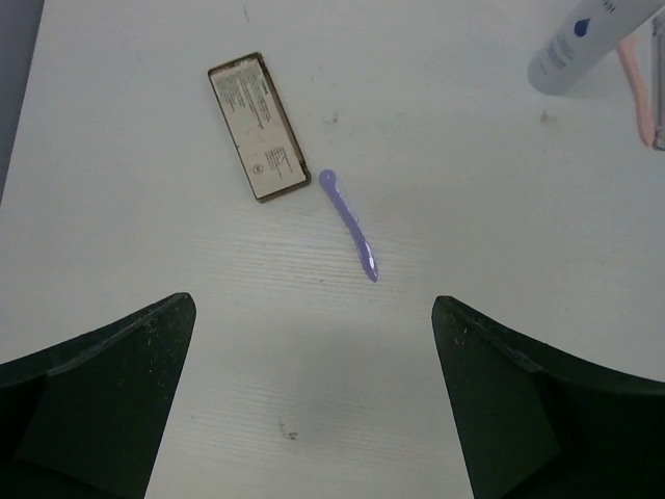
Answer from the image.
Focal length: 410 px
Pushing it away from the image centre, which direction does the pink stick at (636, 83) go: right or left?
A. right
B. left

A.

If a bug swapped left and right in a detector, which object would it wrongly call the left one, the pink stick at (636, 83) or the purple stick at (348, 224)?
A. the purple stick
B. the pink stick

B.

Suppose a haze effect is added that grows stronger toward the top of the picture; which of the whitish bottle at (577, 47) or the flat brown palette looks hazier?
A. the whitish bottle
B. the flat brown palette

A.

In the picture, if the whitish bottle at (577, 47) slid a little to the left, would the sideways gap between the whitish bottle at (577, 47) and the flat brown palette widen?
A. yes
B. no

B.

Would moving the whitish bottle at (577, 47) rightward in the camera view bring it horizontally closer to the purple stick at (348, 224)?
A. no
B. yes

A.

